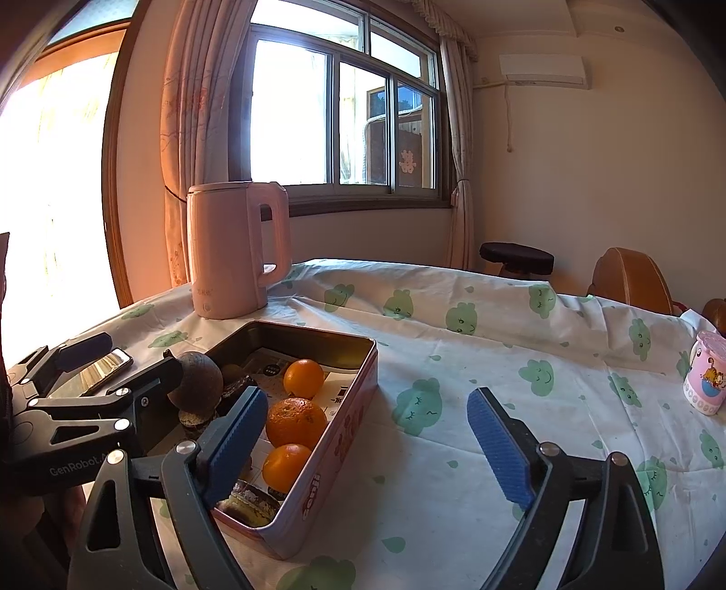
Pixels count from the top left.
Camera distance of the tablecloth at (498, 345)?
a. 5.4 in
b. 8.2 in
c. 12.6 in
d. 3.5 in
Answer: c.
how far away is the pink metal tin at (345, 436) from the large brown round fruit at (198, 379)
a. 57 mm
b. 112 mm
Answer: b.
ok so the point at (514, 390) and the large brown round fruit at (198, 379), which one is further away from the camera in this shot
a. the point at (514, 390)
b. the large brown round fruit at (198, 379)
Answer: a.
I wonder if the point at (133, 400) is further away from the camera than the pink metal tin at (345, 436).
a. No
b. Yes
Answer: a.
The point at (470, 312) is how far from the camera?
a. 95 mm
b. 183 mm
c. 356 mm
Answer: c.
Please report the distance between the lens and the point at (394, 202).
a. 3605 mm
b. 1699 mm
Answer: b.
